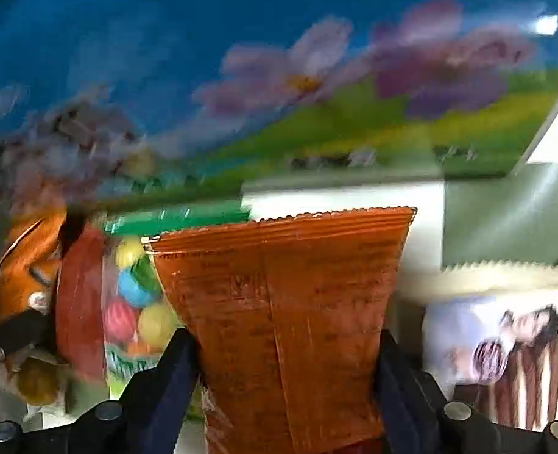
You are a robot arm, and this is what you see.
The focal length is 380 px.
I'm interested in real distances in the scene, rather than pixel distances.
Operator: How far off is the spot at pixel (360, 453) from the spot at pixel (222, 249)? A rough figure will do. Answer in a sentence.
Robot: The segment joining the spot at pixel (222, 249) and the spot at pixel (360, 453) has a length of 9 centimeters.
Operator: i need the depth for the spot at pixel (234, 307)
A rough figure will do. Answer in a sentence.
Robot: The spot at pixel (234, 307) is at a depth of 9 centimeters.
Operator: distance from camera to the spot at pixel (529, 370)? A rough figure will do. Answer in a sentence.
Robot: From the lens, the spot at pixel (529, 370) is about 11 centimeters away.
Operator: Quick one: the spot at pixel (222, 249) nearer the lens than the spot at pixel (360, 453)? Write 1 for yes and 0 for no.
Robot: 1
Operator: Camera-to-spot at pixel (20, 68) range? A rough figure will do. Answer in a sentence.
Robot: The spot at pixel (20, 68) appears at a camera distance of 7 centimeters.
